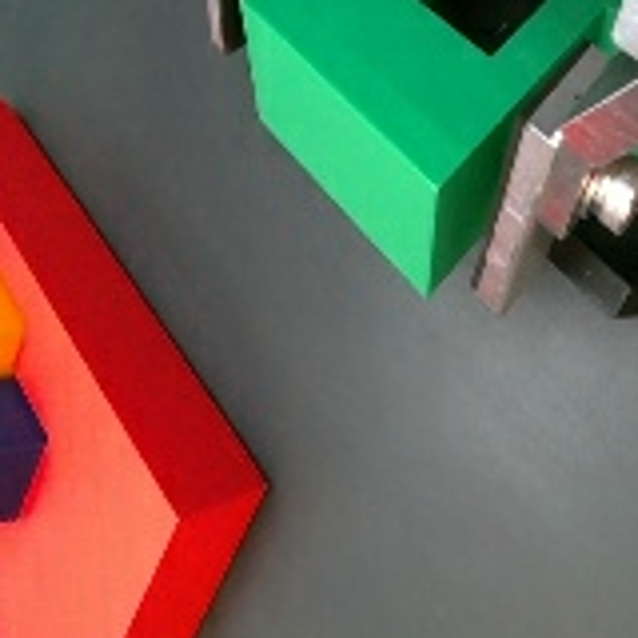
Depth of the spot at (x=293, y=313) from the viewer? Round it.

10 inches

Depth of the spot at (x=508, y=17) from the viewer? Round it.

8 inches

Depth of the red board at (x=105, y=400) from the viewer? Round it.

9 inches

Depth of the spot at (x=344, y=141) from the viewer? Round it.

5 inches

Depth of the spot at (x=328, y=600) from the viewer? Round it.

9 inches

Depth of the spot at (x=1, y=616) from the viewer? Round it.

10 inches

